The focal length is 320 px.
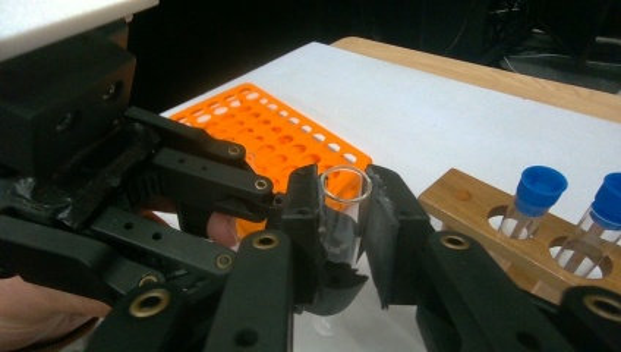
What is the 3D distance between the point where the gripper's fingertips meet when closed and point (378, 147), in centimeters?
26.1

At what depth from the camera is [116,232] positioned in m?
0.103

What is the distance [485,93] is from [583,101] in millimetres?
116

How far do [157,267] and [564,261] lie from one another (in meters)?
0.172

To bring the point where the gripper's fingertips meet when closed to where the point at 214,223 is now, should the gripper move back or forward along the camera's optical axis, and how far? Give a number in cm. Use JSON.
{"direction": "forward", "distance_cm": 3.6}

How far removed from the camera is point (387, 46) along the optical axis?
0.615 m

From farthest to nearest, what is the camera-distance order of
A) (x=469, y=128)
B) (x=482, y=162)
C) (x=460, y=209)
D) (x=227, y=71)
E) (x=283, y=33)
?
(x=283, y=33), (x=227, y=71), (x=469, y=128), (x=482, y=162), (x=460, y=209)

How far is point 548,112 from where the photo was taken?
1.170ft

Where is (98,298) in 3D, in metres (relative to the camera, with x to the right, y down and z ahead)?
(-0.066, 0.038, 0.099)

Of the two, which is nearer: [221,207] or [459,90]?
[221,207]

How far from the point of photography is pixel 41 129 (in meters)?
0.094

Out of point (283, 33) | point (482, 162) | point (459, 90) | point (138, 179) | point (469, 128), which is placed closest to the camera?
point (138, 179)

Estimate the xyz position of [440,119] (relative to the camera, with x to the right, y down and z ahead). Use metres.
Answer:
(0.156, -0.067, 0.380)

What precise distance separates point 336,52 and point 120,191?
20.82 inches

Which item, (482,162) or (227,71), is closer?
(482,162)

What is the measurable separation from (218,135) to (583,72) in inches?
74.49

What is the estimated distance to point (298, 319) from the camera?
230 millimetres

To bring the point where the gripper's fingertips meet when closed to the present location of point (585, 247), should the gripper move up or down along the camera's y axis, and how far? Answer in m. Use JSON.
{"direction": "down", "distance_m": 0.025}

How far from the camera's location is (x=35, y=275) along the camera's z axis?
0.099m

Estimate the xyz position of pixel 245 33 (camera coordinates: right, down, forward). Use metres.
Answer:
(-0.243, -0.536, 1.194)

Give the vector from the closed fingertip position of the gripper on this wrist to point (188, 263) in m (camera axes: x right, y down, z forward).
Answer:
(-0.047, 0.021, -0.013)

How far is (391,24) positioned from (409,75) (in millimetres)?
1237

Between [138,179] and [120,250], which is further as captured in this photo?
[138,179]

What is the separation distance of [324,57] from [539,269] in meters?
0.503

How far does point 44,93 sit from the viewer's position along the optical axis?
0.094 m

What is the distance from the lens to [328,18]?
4.962 feet

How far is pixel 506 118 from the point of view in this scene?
14.18 inches
